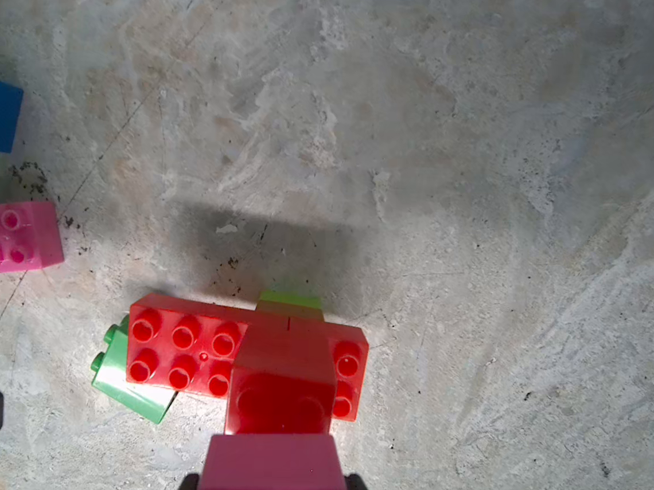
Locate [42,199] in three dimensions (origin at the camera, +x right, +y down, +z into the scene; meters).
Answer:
(-0.152, -0.023, 0.187)

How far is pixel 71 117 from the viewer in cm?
18.4

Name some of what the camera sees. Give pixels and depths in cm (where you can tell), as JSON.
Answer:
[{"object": "lime brick", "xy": [289, 301]}, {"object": "red build", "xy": [186, 352], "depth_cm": 14.5}, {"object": "green brick", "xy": [127, 391]}]

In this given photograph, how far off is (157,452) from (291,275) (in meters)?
0.127

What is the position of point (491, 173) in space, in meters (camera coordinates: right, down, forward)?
(0.078, -0.032, 0.210)

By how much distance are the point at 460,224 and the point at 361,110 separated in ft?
0.241

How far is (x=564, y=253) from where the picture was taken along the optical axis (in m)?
0.218

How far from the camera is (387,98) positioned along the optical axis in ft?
0.661

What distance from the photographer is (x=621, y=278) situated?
223 mm

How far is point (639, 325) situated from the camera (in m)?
0.227

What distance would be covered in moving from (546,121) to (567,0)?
5.0cm

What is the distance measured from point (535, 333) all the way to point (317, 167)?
140 millimetres

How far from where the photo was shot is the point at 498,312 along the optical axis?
21.8 cm

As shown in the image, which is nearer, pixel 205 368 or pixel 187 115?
pixel 205 368

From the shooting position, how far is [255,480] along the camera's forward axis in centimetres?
7.8

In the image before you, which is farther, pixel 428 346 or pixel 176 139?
pixel 428 346

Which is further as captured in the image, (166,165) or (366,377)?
(366,377)

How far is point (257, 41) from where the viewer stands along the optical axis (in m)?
0.192
